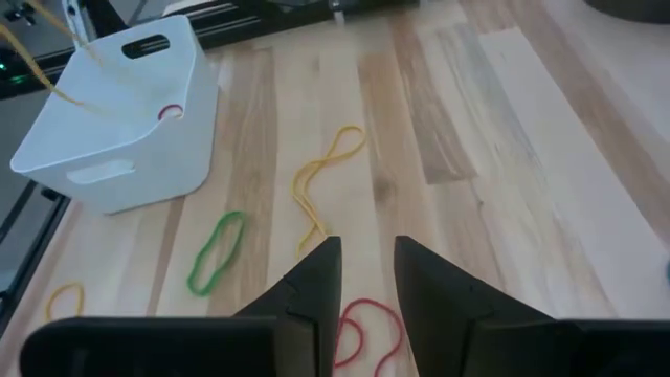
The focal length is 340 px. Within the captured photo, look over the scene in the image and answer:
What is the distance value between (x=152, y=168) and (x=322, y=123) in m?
0.16

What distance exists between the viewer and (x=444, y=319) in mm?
69

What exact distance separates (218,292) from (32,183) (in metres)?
0.31

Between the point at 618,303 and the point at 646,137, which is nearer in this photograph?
the point at 618,303

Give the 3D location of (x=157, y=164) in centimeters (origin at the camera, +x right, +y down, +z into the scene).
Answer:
(-14.9, -2.2, 28.3)

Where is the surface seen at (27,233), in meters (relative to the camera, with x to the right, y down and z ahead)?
(-0.316, 0.042, 0.345)

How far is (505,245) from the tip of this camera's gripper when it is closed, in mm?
164

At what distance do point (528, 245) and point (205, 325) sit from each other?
24.3cm

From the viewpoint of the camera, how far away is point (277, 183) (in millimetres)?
309

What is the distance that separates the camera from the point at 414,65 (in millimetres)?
361

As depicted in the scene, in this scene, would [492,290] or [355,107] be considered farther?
[355,107]

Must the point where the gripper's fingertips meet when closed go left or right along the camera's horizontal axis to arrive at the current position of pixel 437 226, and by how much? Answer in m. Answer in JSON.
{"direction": "right", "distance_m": 0.064}

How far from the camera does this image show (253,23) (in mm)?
457

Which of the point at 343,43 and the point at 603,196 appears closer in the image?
the point at 603,196

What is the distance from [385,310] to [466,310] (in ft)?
0.57

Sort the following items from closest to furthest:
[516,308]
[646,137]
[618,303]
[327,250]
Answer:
[516,308] → [327,250] → [618,303] → [646,137]

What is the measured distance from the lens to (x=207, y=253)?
28.2 cm

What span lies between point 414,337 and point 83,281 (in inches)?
12.61

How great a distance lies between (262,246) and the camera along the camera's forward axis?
27.5cm

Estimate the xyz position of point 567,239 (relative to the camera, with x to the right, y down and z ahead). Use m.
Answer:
(0.155, 0.032, 0.226)

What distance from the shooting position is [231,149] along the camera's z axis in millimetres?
349

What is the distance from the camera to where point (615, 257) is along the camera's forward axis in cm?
21.3

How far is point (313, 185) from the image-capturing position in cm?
29.8

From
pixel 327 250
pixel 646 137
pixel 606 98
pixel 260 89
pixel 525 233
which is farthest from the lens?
pixel 260 89

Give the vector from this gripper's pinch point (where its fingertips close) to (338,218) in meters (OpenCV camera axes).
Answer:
(-0.009, 0.003, 0.166)

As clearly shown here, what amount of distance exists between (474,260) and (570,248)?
61mm

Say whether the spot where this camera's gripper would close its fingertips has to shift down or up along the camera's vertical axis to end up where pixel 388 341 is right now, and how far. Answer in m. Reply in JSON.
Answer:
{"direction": "down", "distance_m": 0.076}
